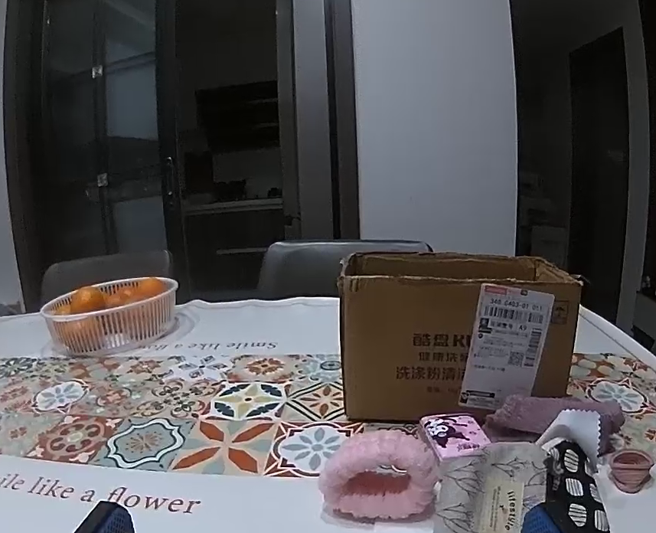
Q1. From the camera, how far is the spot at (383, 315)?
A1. 0.43 m.

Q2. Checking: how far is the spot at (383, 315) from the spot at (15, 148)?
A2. 2.09 m.

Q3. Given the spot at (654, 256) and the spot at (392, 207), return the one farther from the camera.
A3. The spot at (654, 256).

